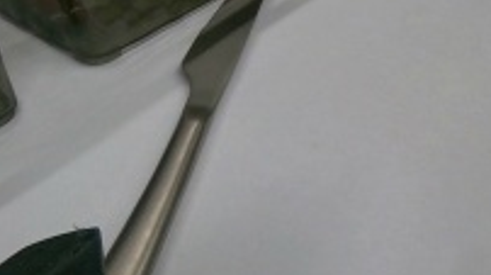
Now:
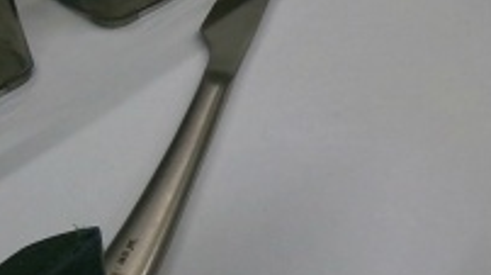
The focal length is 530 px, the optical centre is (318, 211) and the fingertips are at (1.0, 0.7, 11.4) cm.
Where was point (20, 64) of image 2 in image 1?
[4, 103]
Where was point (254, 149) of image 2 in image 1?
[234, 183]
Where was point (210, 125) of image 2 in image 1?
[189, 160]
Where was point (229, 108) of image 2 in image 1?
[209, 142]
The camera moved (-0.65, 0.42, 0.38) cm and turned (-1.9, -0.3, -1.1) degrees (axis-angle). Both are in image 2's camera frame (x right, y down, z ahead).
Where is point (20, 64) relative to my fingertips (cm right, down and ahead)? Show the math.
In image 1: (4, 103)
Lens distortion: small
Corrected for the turn = (4, 103) rotated by (1.9, 0.3, 1.1) degrees = (8, 79)
Shift in y = 79 - 64 = 15 px
Pixels from centre = 79 - 211 = -132 px
Depth = (focal length * move down - pixels from centre * move ahead) / shift = (530 * 0.42 - (-132) * 0.38) / 15 = (222.6 - (-50.16)) / 15 = 272.76 / 15 = 18.2 cm
Right of the camera = (x - centre x) * depth / focal length = (20 - 318) * 18.2 / 530 = -10.2 cm
Down from the camera = (y - centre y) * depth / focal length = (64 - 211) * 18.2 / 530 = -5.0 cm
From the fingertips = (right, down, depth) - fingertips = (-10.2, -5.0, 18.2) - (1.0, 0.7, 11.4) = (-11.2, -5.7, 6.8) cm
Between the fingers? no
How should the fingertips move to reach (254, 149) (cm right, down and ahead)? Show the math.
In image 1: (234, 183)
Lens distortion: small
Corrected for the turn = (234, 183) rotated by (1.9, 0.3, 1.1) degrees = (237, 164)
Shift in x = 237 - 254 = -17 px
Pixels from centre = 237 - 318 = -81 px
Depth = (focal length * move right - pixels from centre * move ahead) / shift = (530 * (-0.65) - (-81) * 0.38) / (-17) = (-344.5 - (-30.78)) / (-17) = -313.72 / (-17) = 18.5 cm
Right of the camera = (x - centre x) * depth / focal length = (254 - 318) * 18.5 / 530 = -2.2 cm
Down from the camera = (y - centre y) * depth / focal length = (149 - 211) * 18.5 / 530 = -2.2 cm
From the fingertips = (right, down, depth) - fingertips = (-2.2, -2.2, 18.5) - (1.0, 0.7, 11.4) = (-3.2, -2.9, 7.1) cm
Between the fingers? no
